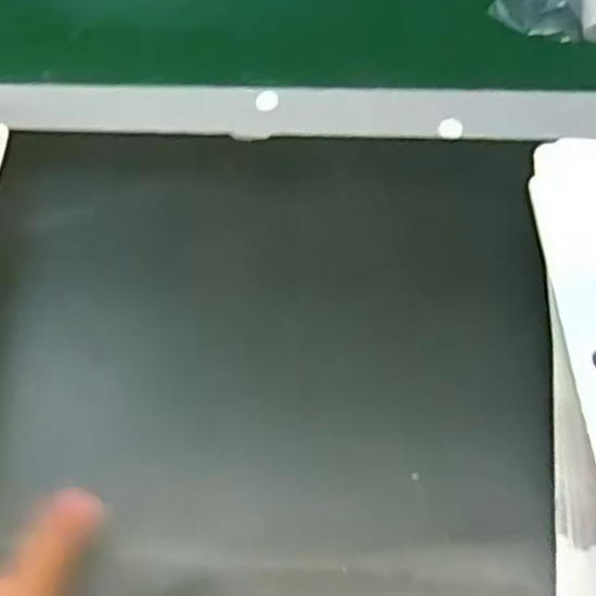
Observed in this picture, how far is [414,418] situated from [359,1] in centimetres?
36.1

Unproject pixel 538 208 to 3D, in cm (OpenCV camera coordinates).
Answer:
(13.5, -5.1, 45.3)

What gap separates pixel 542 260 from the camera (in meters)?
0.434

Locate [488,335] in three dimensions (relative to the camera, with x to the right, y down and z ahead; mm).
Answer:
(103, 19, 439)

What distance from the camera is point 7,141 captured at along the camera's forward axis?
51.3cm

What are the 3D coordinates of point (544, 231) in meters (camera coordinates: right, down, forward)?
(0.135, -0.038, 0.442)

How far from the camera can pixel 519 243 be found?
0.440m

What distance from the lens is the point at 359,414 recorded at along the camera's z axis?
0.465 meters

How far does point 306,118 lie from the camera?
1.667ft

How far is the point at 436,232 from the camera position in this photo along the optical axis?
0.450m

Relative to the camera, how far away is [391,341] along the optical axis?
18.11 inches

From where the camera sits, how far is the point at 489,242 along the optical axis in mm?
440

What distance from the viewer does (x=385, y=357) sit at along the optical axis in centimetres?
46.1
